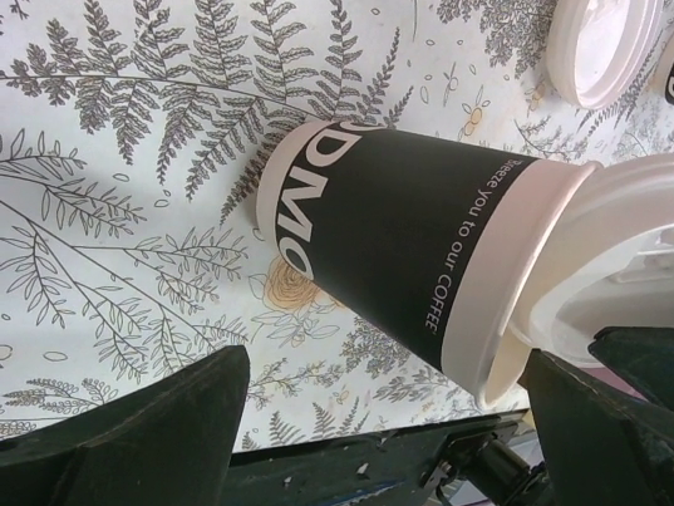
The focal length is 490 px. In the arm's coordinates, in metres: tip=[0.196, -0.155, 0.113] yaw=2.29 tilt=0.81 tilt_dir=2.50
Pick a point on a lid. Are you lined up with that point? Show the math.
Lid: at (604, 35)
Spot straight below the gripper: (219, 233)
Offset right in the picture ~ 0.264 m
Offset up in the picture ~ 0.034 m
Picture right, in the arm's axes = (cos(yaw), sin(yaw)) = (cos(2.29), sin(2.29)) = (-0.659, 0.752)
Picture up, in the arm's axes = (-sin(yaw), cos(yaw)) = (-0.752, -0.659)
Move = offset right * picture right + offset up * picture up = 0.264 * (-0.659, 0.752) + 0.034 * (-0.752, -0.659) = (-0.200, 0.176) m
New position = tip + move = (0.196, -0.155) + (-0.200, 0.176) = (-0.004, 0.021) m
Distance to move = sqrt((-0.200)**2 + 0.176**2) = 0.266 m
Lined up (within 0.02 m)? 0.266 >= 0.02, so no
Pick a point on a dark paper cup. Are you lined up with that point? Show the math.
Dark paper cup: at (419, 230)
Spot straight below the gripper: (219, 233)
Offset right in the picture ~ 0.020 m
Offset up in the picture ~ 0.035 m
Picture right, in the arm's axes = (cos(yaw), sin(yaw)) = (cos(2.29), sin(2.29)) = (-0.659, 0.752)
Picture up, in the arm's axes = (-sin(yaw), cos(yaw)) = (-0.752, -0.659)
Move = offset right * picture right + offset up * picture up = 0.020 * (-0.659, 0.752) + 0.035 * (-0.752, -0.659) = (-0.040, -0.008) m
New position = tip + move = (0.196, -0.155) + (-0.040, -0.008) = (0.156, -0.163) m
Distance to move = sqrt((-0.040)**2 + (-0.008)**2) = 0.041 m
Lined up (within 0.02 m)? 0.041 >= 0.02, so no
